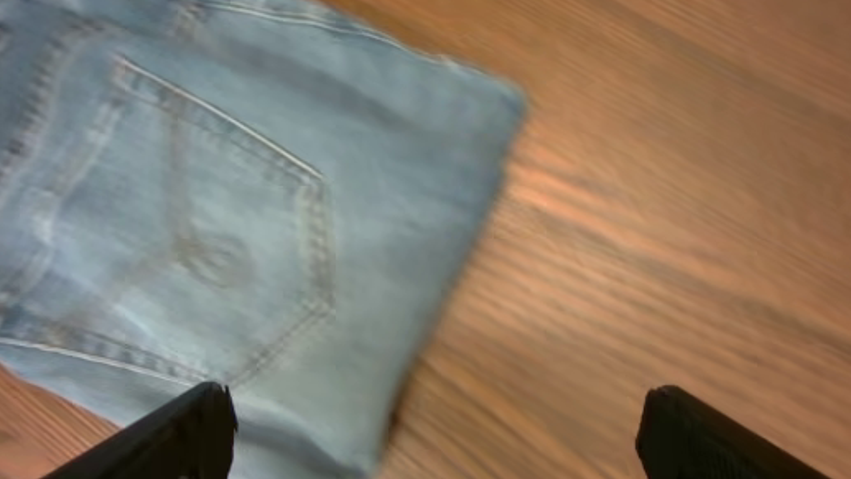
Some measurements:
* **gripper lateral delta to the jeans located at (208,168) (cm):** left by 10.6
